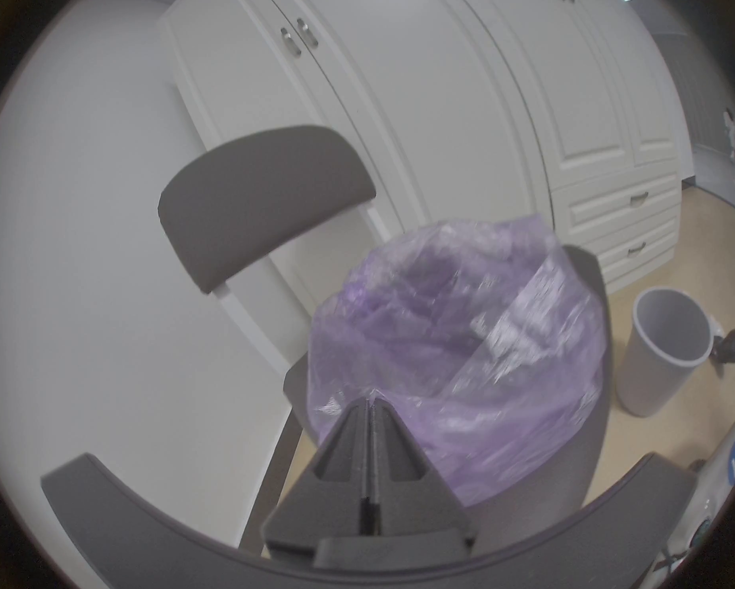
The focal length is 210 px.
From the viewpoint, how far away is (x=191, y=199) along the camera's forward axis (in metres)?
0.23

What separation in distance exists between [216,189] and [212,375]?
1.759 feet

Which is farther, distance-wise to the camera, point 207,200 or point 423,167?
point 423,167

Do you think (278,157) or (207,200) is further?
(278,157)

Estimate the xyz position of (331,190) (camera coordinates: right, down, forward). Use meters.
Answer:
(-0.066, -0.191, 0.355)

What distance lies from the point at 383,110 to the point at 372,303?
0.43m

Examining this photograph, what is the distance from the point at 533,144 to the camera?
334 mm

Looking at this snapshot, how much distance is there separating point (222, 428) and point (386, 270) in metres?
0.65

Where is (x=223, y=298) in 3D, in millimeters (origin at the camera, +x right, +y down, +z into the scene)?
(-221, 6, 277)

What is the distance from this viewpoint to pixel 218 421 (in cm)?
46.1

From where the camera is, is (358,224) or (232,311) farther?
(358,224)

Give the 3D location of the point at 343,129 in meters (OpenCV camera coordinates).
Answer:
(-0.056, -0.380, 0.397)

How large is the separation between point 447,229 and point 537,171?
37.2 cm

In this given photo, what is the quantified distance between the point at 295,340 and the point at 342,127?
70.9 centimetres

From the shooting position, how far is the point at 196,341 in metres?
0.50

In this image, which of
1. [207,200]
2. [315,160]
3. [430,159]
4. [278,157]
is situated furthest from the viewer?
[430,159]

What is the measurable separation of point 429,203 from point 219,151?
1.458 ft

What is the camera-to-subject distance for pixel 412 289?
27.0 cm

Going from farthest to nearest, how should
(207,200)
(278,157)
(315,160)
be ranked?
(315,160) → (278,157) → (207,200)

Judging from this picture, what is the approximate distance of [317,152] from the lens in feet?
1.11

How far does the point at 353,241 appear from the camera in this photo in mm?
529

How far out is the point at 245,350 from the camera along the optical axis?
65.0 cm

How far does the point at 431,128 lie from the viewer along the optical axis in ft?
1.21
